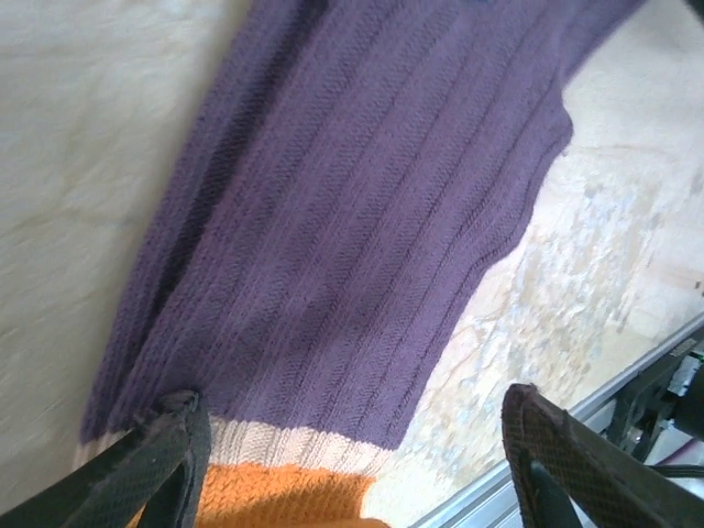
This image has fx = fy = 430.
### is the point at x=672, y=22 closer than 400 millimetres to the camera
yes

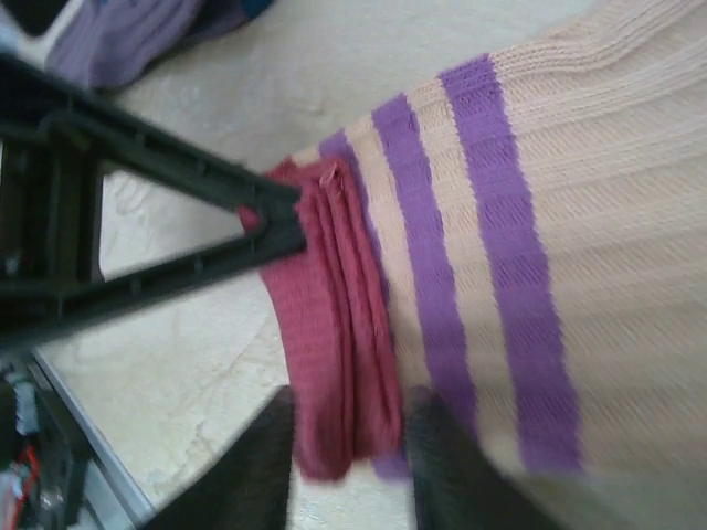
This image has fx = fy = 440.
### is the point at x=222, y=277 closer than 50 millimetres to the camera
no

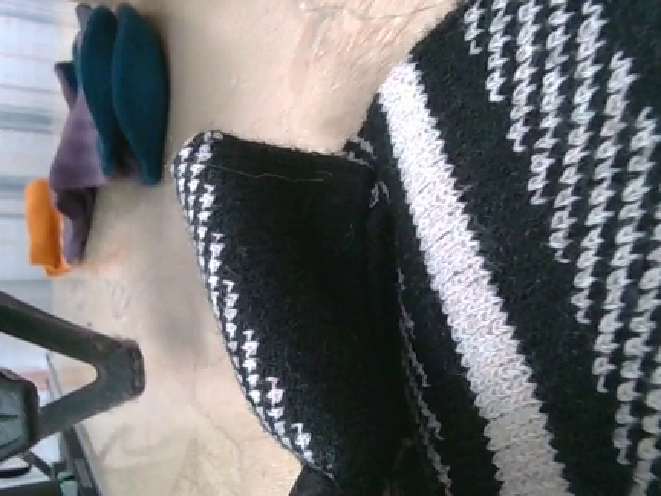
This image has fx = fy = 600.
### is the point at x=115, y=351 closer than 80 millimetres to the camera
no

